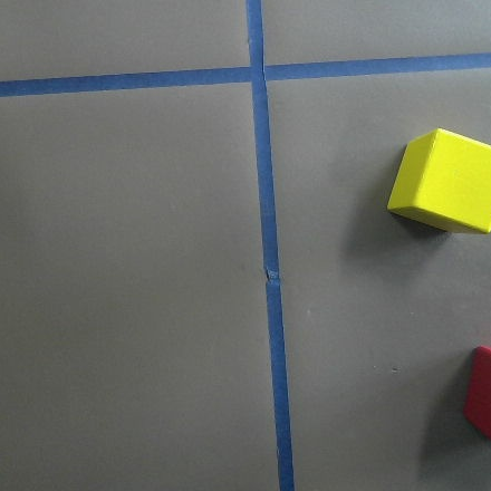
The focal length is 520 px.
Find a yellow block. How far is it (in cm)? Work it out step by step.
Pixel: (451, 183)
Edge pixels: (436, 227), (465, 138)
Apparent size = sqrt((465 - 436)**2 + (227 - 138)**2) = 94 px
Real size ~ 5.6 cm
Depth = focal length * real size / apparent size = 520 * 5.6 / 94 = 31.0 cm
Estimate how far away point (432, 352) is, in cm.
35.0
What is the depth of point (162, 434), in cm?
34.2
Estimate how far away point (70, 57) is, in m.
0.336
